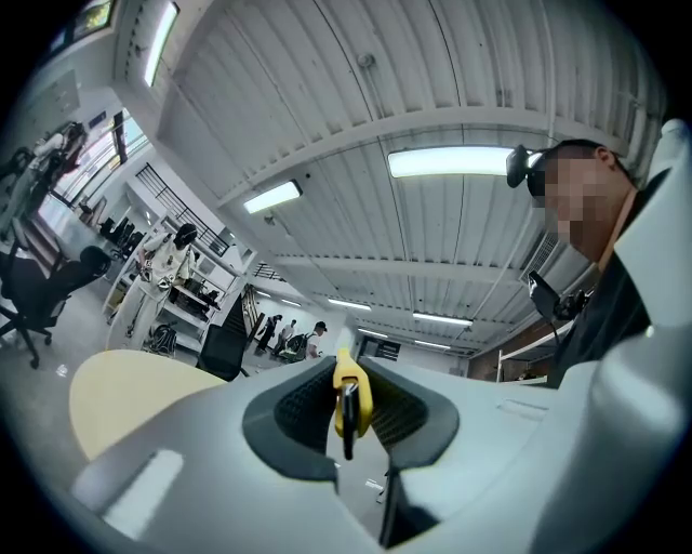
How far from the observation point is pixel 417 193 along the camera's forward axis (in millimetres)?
1516

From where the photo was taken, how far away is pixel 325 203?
6.955 feet

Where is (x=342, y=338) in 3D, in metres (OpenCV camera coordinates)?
(-0.097, 2.189, 5.541)

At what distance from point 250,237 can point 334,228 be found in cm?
233.6

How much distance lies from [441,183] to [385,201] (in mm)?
644

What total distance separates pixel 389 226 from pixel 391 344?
17.854 ft

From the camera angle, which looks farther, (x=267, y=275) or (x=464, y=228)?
(x=267, y=275)

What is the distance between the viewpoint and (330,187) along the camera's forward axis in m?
1.86

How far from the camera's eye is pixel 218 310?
271.5 centimetres

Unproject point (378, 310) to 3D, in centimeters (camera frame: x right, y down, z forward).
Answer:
(98.4, 98.5, 462.0)

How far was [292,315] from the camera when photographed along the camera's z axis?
21.037 feet

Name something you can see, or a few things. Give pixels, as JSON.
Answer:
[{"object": "table", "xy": [124, 395]}, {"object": "knife", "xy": [351, 399]}]

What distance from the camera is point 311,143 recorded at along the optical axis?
1.41 m

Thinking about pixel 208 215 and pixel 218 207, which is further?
pixel 208 215

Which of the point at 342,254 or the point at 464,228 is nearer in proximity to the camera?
the point at 464,228

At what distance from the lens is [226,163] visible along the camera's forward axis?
1.91 meters

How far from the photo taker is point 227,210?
2987mm

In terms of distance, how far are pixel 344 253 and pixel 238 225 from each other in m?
2.55
